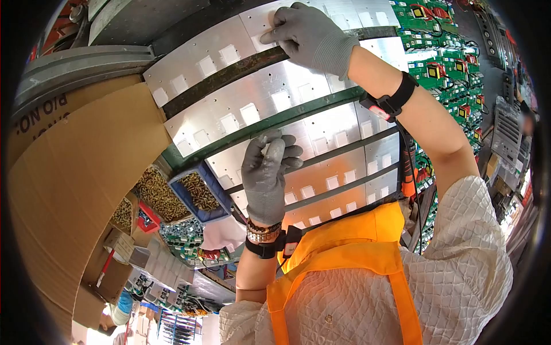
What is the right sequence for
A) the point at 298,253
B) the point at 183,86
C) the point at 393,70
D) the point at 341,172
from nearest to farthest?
the point at 393,70 → the point at 183,86 → the point at 341,172 → the point at 298,253

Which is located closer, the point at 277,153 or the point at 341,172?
the point at 277,153

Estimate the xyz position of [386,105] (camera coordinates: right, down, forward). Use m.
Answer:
(0.157, -0.086, 0.202)

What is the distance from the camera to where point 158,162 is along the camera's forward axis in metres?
0.331

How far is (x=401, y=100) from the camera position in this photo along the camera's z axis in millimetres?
180

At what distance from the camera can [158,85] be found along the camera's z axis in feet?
0.836

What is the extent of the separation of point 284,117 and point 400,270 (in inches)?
12.77

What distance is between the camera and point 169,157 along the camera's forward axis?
1.174 ft

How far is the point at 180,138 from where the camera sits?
31.3cm

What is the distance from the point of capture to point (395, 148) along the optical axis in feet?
1.175

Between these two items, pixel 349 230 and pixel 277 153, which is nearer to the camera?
pixel 277 153

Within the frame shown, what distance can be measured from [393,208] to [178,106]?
0.632m

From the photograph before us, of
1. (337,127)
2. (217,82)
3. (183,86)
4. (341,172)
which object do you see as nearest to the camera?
(183,86)

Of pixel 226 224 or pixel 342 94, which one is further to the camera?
pixel 226 224

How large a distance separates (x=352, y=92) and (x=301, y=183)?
225 millimetres

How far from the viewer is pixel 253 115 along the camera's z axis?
0.307 m

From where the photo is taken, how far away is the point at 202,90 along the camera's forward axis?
0.300 meters

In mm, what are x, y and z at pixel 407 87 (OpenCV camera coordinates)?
(172, -104, 166)

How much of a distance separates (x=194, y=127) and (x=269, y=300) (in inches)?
13.10

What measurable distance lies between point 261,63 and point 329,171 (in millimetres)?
264

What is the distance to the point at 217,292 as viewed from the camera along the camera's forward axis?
779 millimetres

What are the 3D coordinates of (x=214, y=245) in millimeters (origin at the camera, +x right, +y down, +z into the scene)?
(-181, 233, 463)

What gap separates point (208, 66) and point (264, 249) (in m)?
0.337
